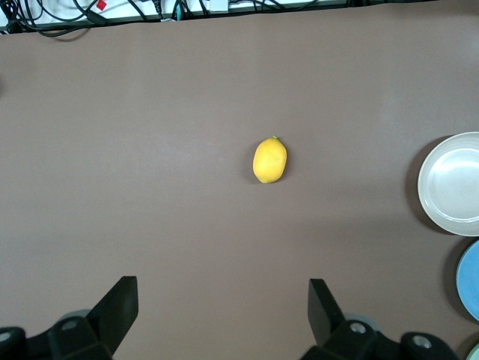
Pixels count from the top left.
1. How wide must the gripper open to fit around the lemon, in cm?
6.1
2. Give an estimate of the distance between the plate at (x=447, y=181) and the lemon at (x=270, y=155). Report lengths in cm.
35.1
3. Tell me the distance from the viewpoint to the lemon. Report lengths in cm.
54.1
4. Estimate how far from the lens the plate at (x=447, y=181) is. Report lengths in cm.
55.8
